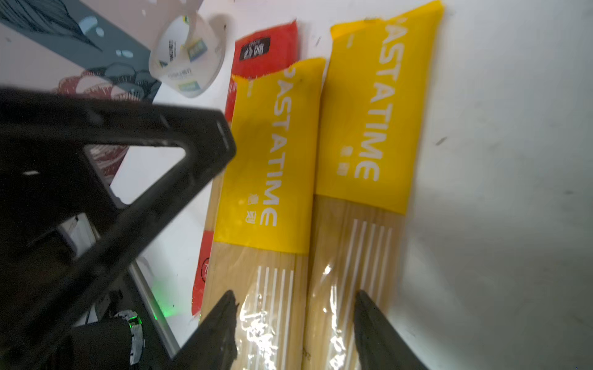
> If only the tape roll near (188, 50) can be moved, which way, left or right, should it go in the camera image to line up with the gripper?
right
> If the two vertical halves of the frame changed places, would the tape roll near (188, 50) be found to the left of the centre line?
no
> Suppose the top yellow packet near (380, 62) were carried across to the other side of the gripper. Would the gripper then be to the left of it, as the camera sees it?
no
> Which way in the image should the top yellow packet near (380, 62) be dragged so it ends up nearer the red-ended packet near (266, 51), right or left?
left
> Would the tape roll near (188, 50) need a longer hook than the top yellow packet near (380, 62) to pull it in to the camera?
yes
